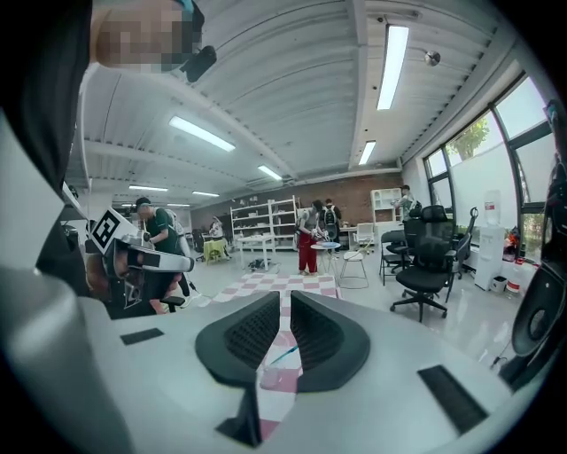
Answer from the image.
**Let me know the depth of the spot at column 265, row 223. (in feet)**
Looks like 17.2 ft.

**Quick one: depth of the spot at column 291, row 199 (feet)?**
Roughly 17.0 ft from the viewpoint.

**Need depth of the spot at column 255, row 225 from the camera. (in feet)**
The spot at column 255, row 225 sits about 17.5 ft away.

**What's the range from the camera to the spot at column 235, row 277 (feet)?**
Close to 9.3 ft.

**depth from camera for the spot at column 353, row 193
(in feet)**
That's 14.0 ft.

